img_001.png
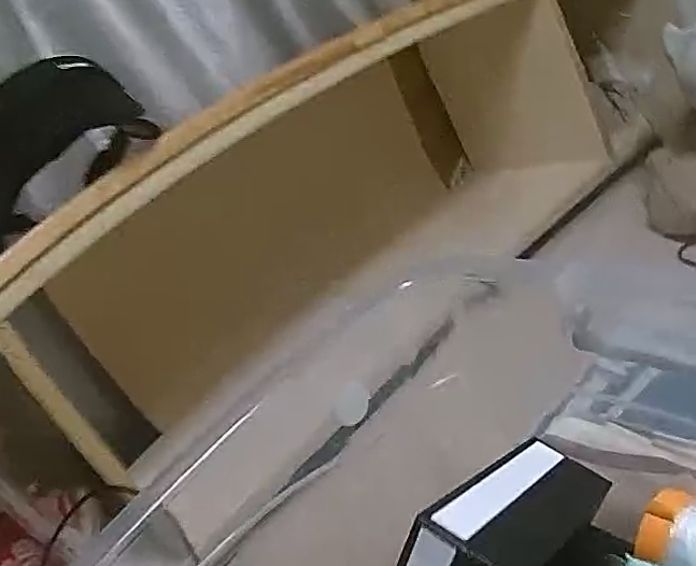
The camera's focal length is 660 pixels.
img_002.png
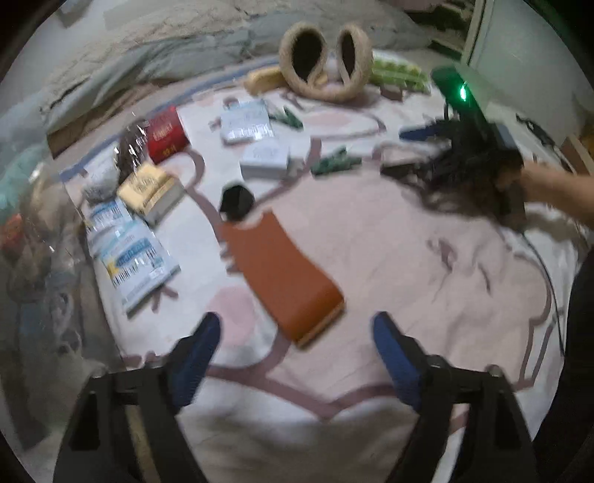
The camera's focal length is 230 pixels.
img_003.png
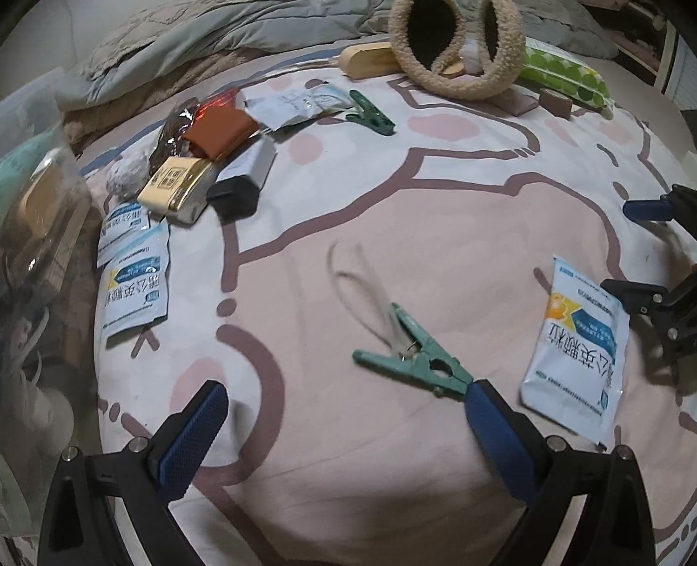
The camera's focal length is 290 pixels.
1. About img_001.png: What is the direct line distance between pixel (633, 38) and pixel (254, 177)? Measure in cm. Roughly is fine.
Measured in 3D, the distance from pixel (633, 38) to pixel (254, 177) is 72 centimetres.
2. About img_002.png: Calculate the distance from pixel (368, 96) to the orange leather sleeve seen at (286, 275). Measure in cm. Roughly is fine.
The distance of pixel (368, 96) from the orange leather sleeve seen at (286, 275) is about 37 centimetres.
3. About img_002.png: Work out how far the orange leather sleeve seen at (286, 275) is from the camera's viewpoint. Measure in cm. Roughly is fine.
Along the camera's viewing axis, the orange leather sleeve seen at (286, 275) is 16 centimetres out.
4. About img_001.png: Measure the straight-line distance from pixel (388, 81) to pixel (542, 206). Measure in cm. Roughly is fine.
The estimated distance from pixel (542, 206) to pixel (388, 81) is 35 centimetres.
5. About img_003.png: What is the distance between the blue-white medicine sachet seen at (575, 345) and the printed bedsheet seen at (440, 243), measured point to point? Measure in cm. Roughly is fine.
The blue-white medicine sachet seen at (575, 345) and the printed bedsheet seen at (440, 243) are 10 centimetres apart.
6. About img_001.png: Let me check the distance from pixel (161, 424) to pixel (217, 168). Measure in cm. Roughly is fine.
From pixel (161, 424) to pixel (217, 168) it is 33 centimetres.
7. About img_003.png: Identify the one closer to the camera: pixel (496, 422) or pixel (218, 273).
Out of pixel (496, 422) and pixel (218, 273), closest to the camera is pixel (496, 422).
